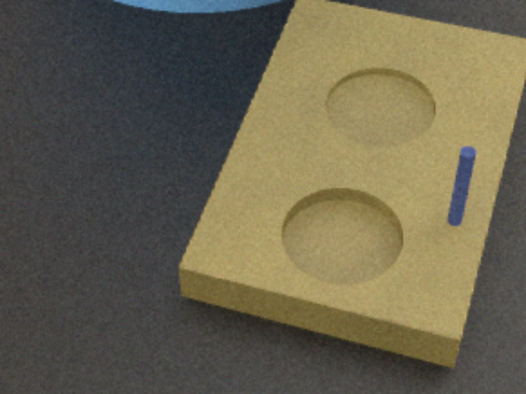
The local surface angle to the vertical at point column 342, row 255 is 90 degrees.
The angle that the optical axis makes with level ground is 51 degrees.
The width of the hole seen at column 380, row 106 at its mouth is 4 centimetres.
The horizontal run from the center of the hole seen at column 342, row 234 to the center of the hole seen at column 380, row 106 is 6 centimetres.
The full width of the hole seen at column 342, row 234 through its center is 4 centimetres.
